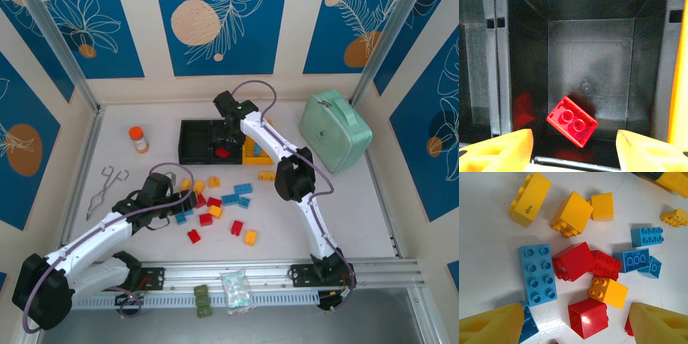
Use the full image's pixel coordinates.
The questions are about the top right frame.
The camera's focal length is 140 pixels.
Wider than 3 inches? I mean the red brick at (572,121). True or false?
False.
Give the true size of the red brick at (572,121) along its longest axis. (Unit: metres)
About 0.050 metres.
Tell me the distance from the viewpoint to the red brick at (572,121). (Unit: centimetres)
About 15.8 centimetres.
